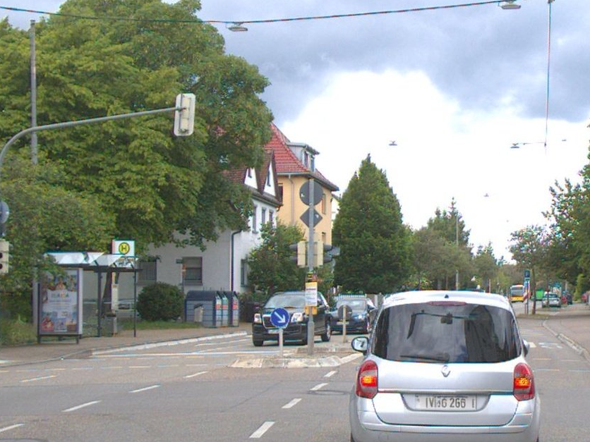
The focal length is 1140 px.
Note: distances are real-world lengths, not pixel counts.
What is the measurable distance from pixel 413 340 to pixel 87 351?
2527cm

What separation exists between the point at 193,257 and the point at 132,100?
15.7 m

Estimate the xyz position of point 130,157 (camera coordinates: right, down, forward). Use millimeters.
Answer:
(-6424, -2355, 46154)

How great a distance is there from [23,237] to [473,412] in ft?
98.2

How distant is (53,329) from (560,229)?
40.6 m

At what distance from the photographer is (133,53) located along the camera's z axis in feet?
168

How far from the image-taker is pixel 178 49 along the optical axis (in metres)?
52.2

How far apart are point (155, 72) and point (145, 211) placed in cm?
815

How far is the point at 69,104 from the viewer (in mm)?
48623

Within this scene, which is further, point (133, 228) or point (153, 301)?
point (153, 301)

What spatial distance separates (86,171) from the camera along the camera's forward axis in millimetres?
46166

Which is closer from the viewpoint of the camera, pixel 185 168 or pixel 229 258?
pixel 185 168

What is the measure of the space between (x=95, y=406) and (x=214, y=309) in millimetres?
36128

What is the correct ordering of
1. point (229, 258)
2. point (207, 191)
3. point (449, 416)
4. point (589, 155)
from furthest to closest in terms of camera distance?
1. point (589, 155)
2. point (229, 258)
3. point (207, 191)
4. point (449, 416)

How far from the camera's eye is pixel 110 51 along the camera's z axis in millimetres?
48460

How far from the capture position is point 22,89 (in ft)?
158

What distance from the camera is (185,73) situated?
2024 inches

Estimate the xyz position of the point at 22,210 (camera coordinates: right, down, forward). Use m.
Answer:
(-7.94, -0.26, 34.84)

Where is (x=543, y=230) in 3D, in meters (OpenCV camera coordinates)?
(15.96, 0.51, 72.30)

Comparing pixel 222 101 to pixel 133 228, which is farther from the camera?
pixel 222 101

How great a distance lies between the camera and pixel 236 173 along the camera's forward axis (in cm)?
5541

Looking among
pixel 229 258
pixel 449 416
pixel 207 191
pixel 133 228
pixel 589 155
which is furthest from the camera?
pixel 589 155

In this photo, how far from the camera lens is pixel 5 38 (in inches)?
2004
